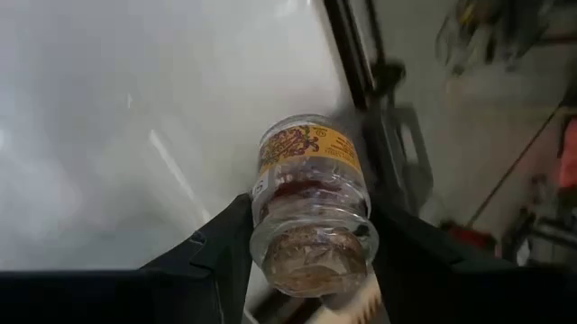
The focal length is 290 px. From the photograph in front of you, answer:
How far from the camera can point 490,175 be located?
295.5 cm

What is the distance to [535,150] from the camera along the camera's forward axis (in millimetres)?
3604

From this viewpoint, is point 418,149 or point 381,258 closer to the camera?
point 381,258

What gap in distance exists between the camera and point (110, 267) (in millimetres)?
233

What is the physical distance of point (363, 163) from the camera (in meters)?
0.394

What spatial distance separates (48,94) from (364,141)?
1.066 feet

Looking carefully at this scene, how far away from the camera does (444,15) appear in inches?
77.93

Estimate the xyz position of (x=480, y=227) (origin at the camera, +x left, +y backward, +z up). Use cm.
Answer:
(-201.9, -302.4, -68.7)

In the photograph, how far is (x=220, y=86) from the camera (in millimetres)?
262

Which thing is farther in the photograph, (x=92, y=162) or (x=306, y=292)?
(x=92, y=162)

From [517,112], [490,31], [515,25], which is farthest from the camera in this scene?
[517,112]

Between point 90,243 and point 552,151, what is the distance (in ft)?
17.672

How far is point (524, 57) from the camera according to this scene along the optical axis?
9.391 ft

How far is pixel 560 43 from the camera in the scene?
10.708 feet

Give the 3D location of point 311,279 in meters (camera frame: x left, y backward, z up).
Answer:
(-0.007, -0.079, -0.032)

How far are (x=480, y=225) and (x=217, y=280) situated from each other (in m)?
3.621

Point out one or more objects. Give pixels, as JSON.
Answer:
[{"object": "small glass jar", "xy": [309, 171]}]

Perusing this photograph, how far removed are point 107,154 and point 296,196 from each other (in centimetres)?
19.5
